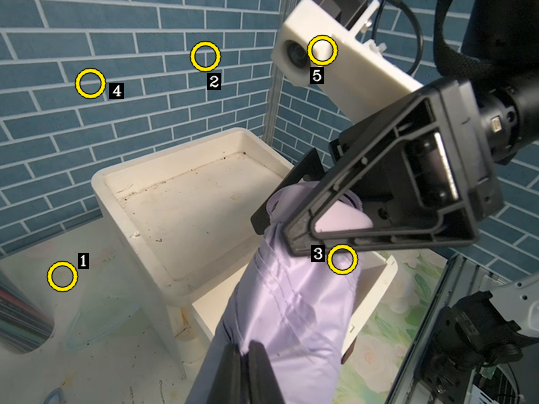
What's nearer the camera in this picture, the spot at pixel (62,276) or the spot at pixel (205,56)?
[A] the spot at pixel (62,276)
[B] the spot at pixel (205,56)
A
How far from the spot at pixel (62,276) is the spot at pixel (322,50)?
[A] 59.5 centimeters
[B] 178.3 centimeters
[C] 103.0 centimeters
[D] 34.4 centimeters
A
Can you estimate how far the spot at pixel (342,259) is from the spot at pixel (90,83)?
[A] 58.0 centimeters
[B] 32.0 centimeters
A
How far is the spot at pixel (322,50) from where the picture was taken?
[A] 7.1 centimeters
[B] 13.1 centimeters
B
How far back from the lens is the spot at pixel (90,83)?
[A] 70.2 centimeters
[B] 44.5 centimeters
B
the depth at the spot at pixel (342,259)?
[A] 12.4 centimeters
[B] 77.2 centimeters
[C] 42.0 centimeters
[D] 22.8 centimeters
A
